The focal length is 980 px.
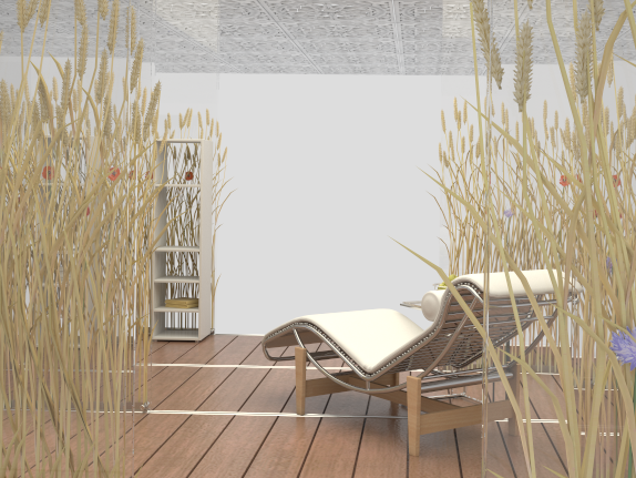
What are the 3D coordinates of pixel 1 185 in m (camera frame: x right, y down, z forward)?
(-0.79, -0.13, 2.51)

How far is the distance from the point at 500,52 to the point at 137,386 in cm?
421

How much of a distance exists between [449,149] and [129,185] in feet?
12.5

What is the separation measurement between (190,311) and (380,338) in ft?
8.63

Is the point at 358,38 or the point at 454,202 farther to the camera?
the point at 358,38

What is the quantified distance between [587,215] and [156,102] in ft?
5.16

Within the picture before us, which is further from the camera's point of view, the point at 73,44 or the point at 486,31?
the point at 73,44

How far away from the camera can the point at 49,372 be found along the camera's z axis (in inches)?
99.3

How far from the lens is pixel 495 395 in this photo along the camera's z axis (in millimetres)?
1166

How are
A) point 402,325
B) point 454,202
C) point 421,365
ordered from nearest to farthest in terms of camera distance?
1. point 421,365
2. point 402,325
3. point 454,202

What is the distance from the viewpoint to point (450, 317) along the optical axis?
13.8 feet

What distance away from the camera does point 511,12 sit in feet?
3.73

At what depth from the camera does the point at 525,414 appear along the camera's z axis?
3.82 feet

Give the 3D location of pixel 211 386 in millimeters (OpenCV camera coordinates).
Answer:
(-609, 842, 5743)

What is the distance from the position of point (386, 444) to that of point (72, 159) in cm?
249

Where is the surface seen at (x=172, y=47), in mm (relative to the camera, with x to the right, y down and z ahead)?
(-1108, -1462, 7494)

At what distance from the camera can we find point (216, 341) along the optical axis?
733 cm

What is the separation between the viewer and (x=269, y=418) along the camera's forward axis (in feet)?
16.3

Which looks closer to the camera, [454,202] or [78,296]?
[78,296]

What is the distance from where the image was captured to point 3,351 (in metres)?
2.53

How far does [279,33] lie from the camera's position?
10750 mm

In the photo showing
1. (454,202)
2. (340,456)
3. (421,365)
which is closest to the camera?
(340,456)

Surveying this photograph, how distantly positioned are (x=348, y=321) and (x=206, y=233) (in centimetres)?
255
